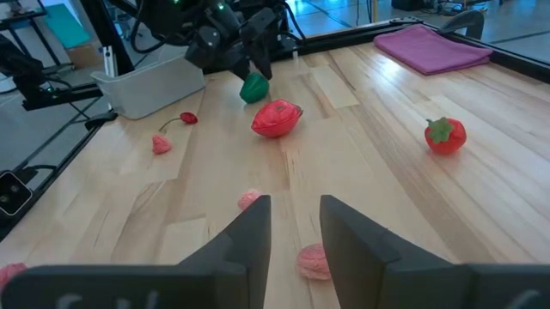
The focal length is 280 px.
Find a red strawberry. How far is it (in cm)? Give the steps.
Pixel: (443, 132)
Endpoints: (445, 118), (445, 154)
Span in the image = 154 − 118 = 36 px
True span ≈ 3.9 cm
Depth = focal length × true span / span in the image = 280 × 3.9 / 36 = 30.3 cm
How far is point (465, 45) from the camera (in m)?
0.511
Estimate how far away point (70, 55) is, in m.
4.211
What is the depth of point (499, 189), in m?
0.257
